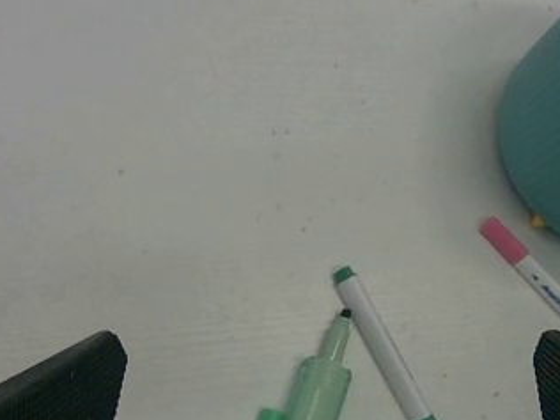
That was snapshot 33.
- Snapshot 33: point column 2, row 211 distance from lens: 14.2 in
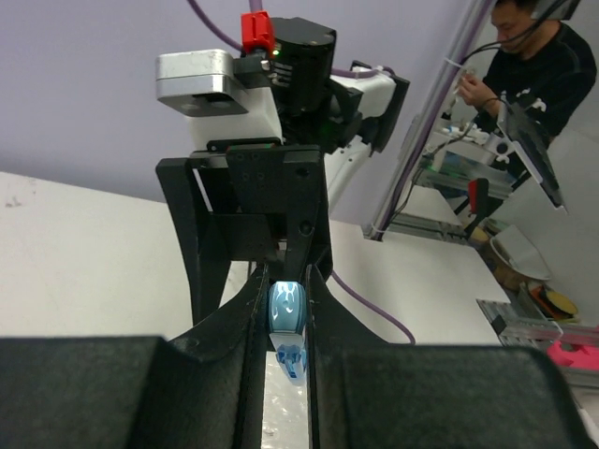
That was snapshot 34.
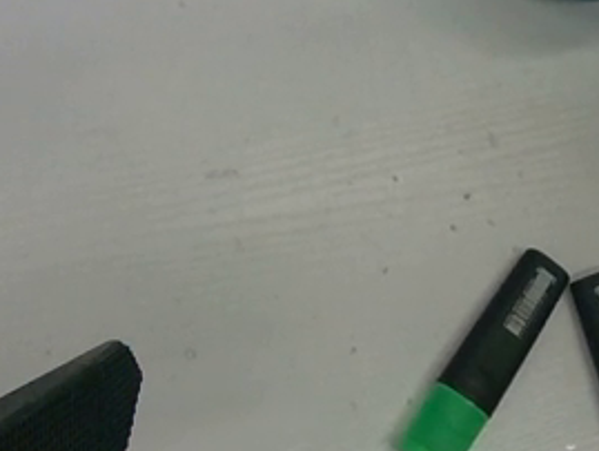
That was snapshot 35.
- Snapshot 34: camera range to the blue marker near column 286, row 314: 5.2 in
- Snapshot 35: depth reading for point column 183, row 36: 14.6 in
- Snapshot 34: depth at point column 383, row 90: 19.2 in
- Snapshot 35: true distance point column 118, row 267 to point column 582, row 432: 8.2 in
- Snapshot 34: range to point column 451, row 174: 54.9 in
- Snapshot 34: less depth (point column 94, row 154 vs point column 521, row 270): point column 94, row 154
